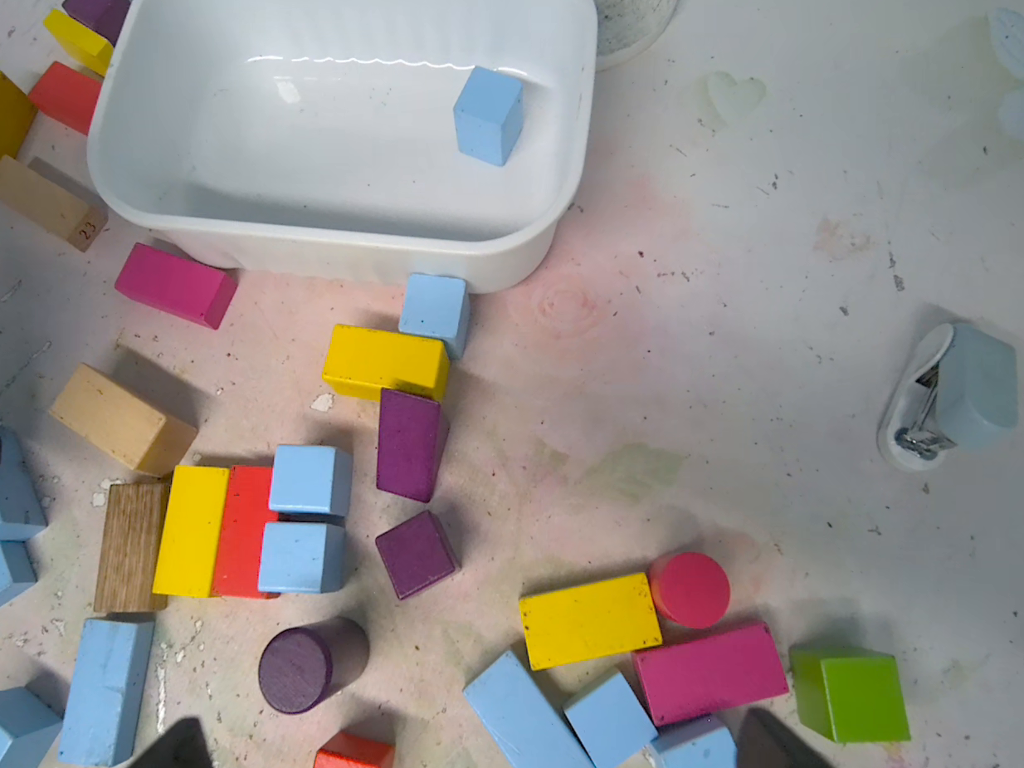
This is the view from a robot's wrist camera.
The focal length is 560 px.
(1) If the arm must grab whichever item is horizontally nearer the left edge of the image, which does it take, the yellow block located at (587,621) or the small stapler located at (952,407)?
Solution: The yellow block.
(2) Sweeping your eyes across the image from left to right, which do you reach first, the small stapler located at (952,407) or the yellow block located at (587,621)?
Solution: The yellow block.
